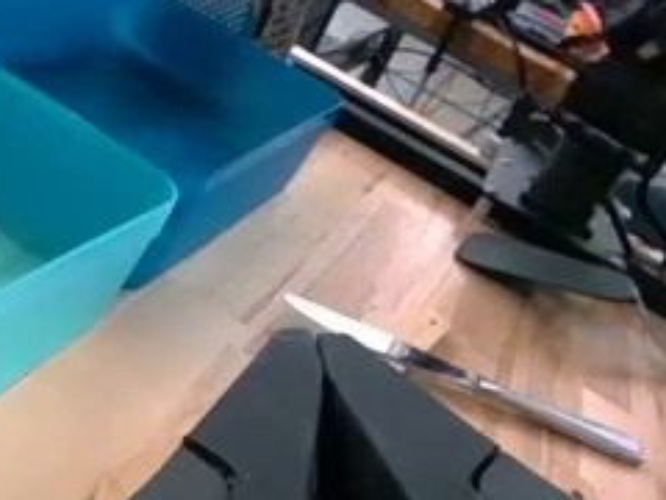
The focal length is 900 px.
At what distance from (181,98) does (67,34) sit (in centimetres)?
8.8

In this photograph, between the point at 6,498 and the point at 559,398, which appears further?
the point at 559,398

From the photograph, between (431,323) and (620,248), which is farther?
(620,248)

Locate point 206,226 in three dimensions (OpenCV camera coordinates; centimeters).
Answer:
(-5.9, -1.1, 41.4)

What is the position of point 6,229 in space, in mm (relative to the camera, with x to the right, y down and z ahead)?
(-145, -9, 385)

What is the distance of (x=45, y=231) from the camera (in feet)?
1.252

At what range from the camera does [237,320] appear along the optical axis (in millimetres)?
393

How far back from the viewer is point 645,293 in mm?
715

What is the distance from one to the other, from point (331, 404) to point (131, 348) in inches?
10.57

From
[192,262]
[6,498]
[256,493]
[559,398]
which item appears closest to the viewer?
[256,493]

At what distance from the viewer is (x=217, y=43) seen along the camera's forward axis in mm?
602

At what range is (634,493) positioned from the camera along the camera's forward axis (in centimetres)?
43.0

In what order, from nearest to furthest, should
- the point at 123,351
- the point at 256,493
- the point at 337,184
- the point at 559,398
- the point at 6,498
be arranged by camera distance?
1. the point at 256,493
2. the point at 6,498
3. the point at 123,351
4. the point at 559,398
5. the point at 337,184

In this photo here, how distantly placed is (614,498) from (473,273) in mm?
175

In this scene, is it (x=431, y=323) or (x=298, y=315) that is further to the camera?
(x=431, y=323)

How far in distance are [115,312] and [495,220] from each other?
389 millimetres

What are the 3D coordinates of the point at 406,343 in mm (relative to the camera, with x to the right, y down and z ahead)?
(34, 45, 446)

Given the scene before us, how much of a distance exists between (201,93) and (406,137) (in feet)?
0.559

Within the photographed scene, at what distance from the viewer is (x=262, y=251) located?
17.93 inches

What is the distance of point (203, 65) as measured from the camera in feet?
2.004

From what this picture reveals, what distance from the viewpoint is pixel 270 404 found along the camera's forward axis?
0.277ft

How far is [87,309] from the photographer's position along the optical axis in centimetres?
32.6

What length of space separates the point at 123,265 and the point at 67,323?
3.1cm
